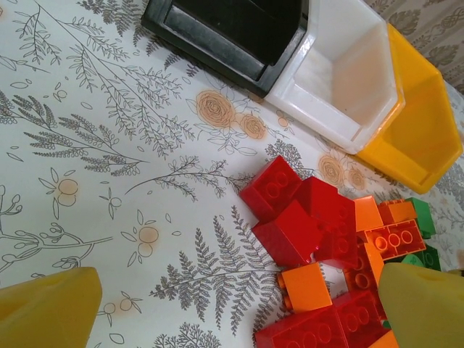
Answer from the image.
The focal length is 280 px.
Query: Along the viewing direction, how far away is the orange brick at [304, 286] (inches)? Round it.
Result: I'd say 8 inches.
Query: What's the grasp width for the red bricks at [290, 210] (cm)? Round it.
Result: It's about 5 centimeters across.
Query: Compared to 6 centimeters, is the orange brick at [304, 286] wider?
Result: nope
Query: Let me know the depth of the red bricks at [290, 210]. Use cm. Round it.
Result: Looks like 22 centimeters.
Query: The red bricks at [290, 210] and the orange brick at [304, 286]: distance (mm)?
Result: Roughly 58 millimeters.
